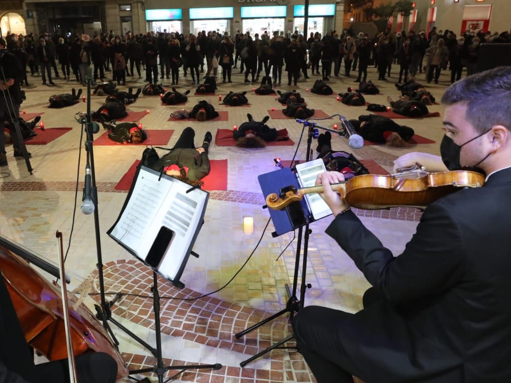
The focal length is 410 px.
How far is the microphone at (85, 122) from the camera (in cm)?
295.4
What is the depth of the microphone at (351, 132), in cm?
266.4
